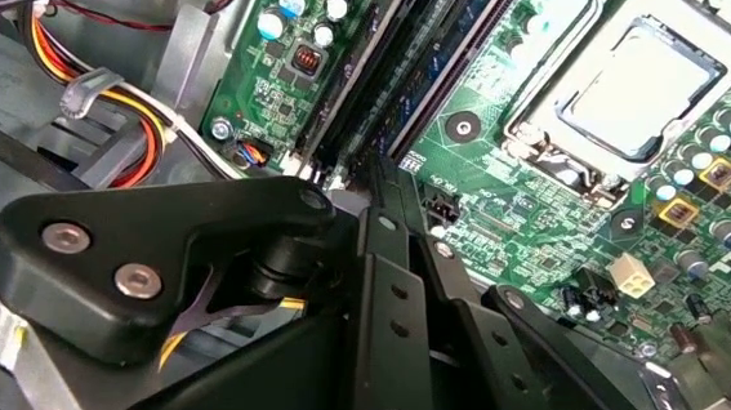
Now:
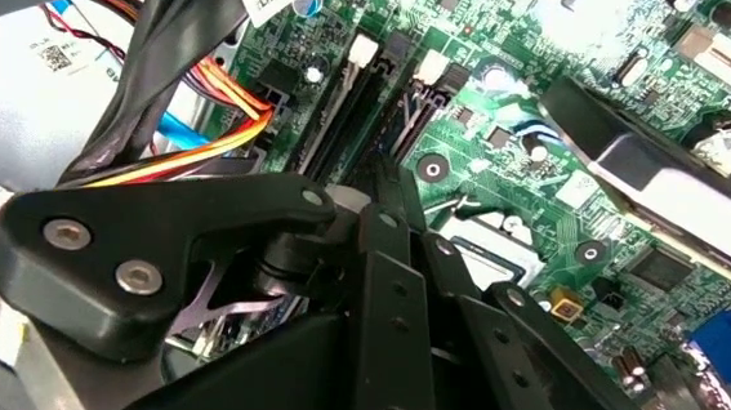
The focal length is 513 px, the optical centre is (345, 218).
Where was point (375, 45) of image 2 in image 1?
out of view
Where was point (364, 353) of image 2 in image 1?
on the gripper
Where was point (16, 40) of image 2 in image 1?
out of view
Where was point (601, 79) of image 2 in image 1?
out of view
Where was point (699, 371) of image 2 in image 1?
out of view
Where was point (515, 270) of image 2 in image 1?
[713, 68]
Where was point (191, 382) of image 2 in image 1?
on the gripper
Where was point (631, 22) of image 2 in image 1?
out of view
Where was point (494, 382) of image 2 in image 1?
on the gripper
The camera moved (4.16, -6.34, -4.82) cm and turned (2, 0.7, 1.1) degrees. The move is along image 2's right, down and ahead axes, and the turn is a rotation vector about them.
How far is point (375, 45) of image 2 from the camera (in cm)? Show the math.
Same point in image 1: out of view, so can't triangulate
Estimated depth ≈ 14.8 cm
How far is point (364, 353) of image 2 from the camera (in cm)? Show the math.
Same point in image 1: it moves with the camera, so can't triangulate
Estimated depth ≈ 7.3 cm
